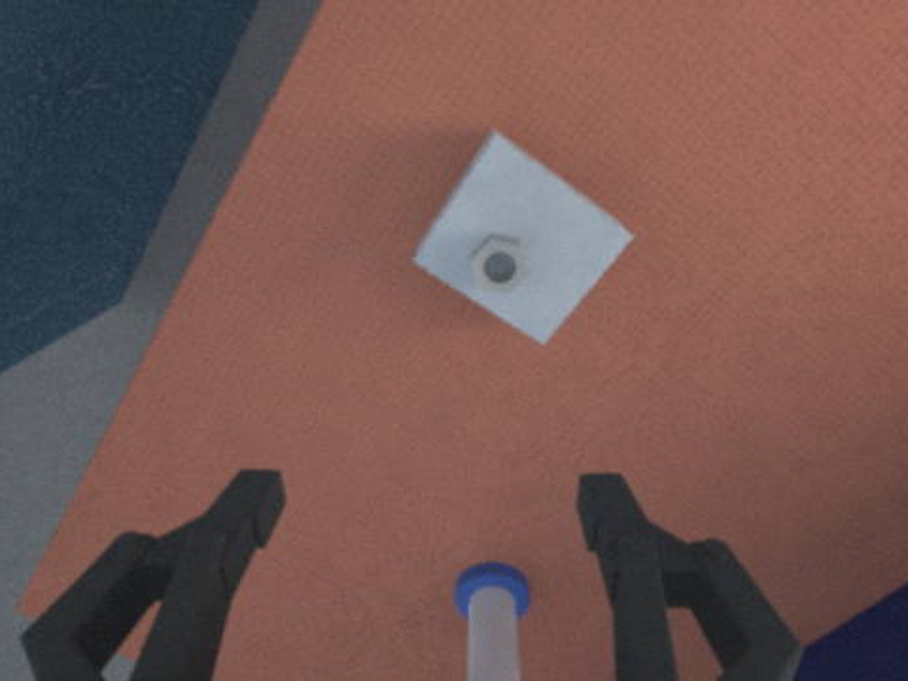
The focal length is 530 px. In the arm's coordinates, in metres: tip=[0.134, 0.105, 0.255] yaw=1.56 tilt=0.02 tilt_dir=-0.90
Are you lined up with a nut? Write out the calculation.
Nut: pixel (506, 279)
Going straight down, the gripper lands at: (466, 221)
Gap right in the picture ≈ 0.030 m
Gap up in the picture ≈ -0.040 m
Picture right, in the arm's axes = (cos(yaw), sin(yaw)) = (cos(1.56), sin(1.56)) = (0.011, 1.000)
Picture up, in the arm's axes = (-sin(yaw), cos(yaw)) = (-1.000, 0.011)
Move = gap right * picture right + gap up * picture up = 0.030 * (0.011, 1.000) + (-0.040) * (-1.000, 0.011) = (0.040, 0.030) m
Goal = tip + move = (0.134, 0.105) + (0.040, 0.030) = (0.174, 0.135) m
Distance to move = sqrt(0.040^2 + 0.030^2) = 0.050 m
Lined up (within 0.02 m)? 0.050 >= 0.02, so no
